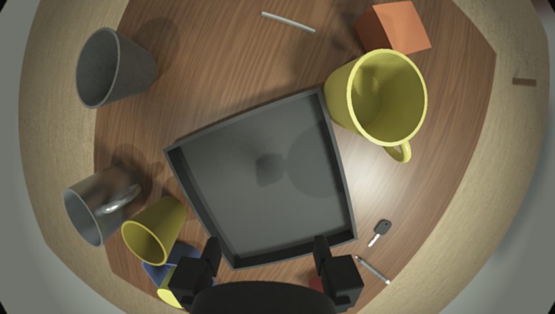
### Between the tray near (268, 182) and the cup near (160, 225), how far is it, in millimeters?
141 mm.

### Which has the lower depth value, the key near (381, 229) or the cup near (160, 225)?
The cup.

### What is the depth value of the cube near (392, 28), in millimeters?
135 mm.

### From the camera's point of view, which is nearer: the mug near (379, 99) or the point at (332, 250)?
The mug near (379, 99).

### If I'm looking through this camera, how far away is the point at (389, 92), in millimeters?
185 mm.

### Depth to the tray near (268, 182), please. (Unit: millimeters)
236 mm.

### Let me know the depth of the point at (450, 229). (Unit: millimeters)
1383 mm.

